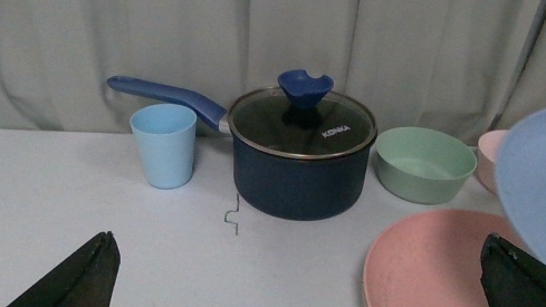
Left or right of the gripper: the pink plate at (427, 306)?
Right.
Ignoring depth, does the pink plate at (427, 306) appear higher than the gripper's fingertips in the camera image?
No.
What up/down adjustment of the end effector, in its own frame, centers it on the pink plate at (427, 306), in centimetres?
25.0 centimetres down.
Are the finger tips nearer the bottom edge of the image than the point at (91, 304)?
No.
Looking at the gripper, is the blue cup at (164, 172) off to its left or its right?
Left.
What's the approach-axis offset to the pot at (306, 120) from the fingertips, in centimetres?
37.1 centimetres.
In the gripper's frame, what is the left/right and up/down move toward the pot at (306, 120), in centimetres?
5.6 centimetres to the right, 16.0 centimetres down.
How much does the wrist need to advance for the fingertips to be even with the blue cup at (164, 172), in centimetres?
36.0 centimetres.
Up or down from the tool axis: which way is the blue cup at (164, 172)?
Down.
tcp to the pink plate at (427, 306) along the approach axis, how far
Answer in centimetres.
18.8 centimetres.
